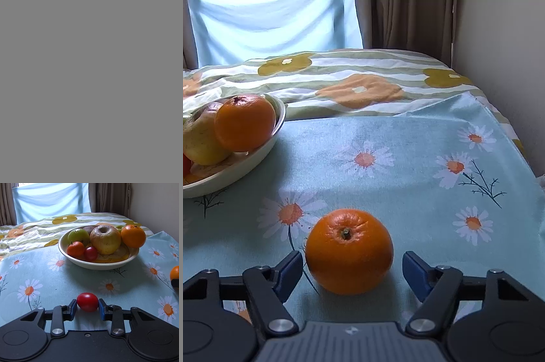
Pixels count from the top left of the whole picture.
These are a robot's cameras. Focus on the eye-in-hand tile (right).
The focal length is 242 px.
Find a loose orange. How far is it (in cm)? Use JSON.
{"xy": [349, 251], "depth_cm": 12.0}
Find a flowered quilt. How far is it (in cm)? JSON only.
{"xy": [316, 74], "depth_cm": 85.9}
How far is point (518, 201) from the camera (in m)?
0.20
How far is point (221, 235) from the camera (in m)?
0.19
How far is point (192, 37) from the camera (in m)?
1.07
